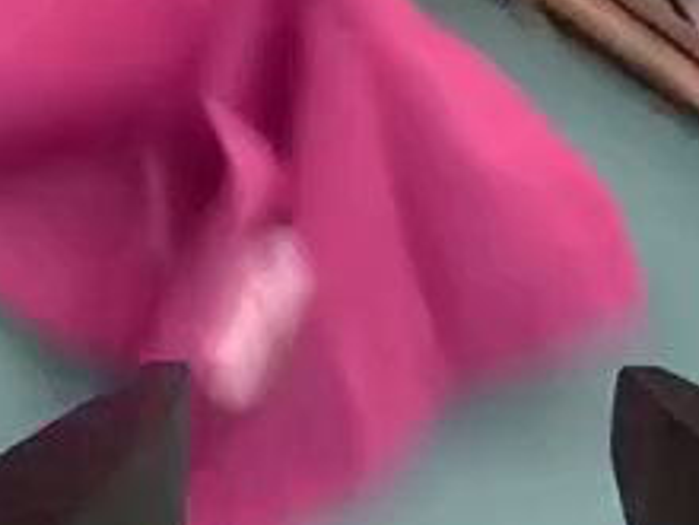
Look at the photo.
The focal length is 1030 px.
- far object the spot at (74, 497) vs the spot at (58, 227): spot at (58, 227)
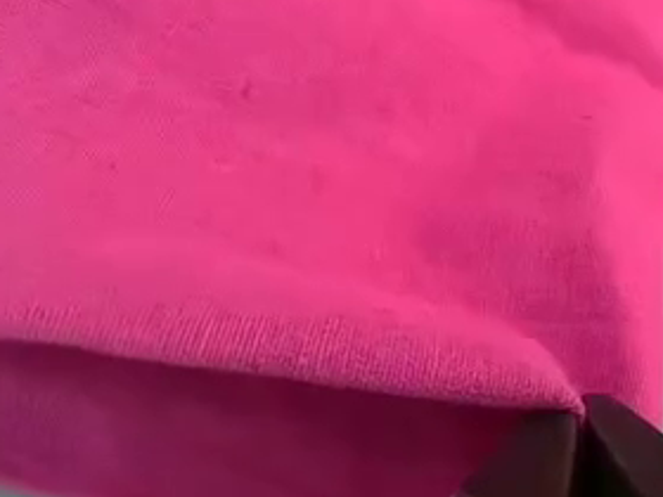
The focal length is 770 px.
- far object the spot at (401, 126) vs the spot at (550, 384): spot at (401, 126)
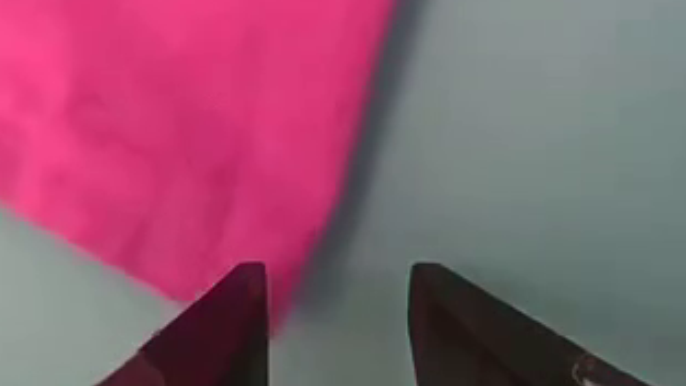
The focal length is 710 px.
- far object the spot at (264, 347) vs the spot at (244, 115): spot at (244, 115)
